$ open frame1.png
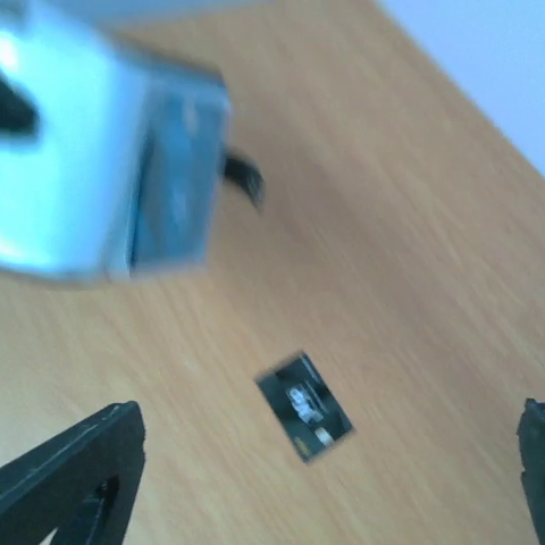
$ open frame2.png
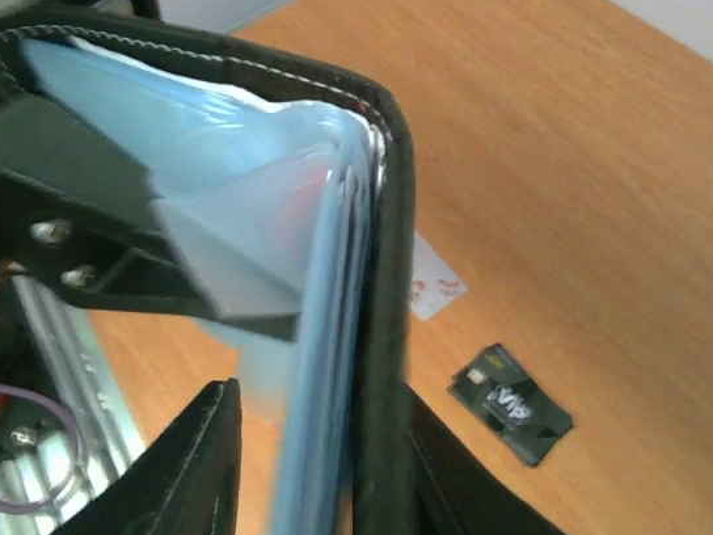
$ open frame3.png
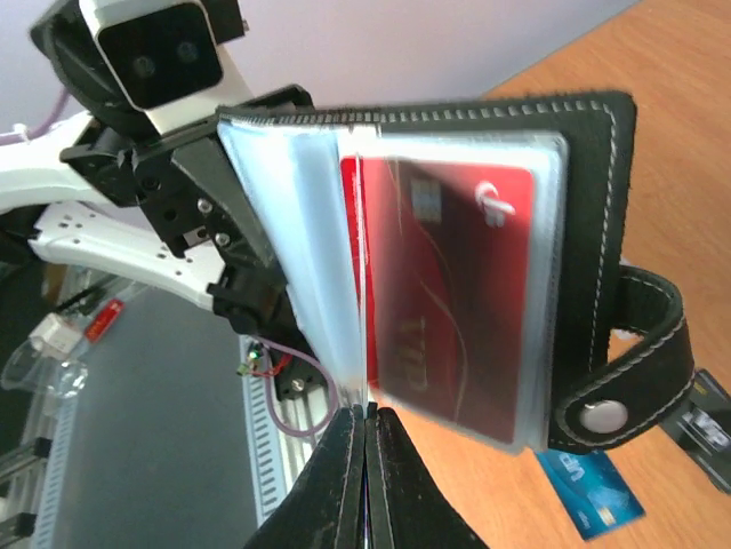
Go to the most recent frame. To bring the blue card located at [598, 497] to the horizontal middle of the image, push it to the left.
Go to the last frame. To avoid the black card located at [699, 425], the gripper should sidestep left.
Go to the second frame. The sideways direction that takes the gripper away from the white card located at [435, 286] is left.
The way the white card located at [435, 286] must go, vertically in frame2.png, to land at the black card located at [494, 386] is down.
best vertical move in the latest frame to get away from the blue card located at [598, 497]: up
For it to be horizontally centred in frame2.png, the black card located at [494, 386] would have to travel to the left.
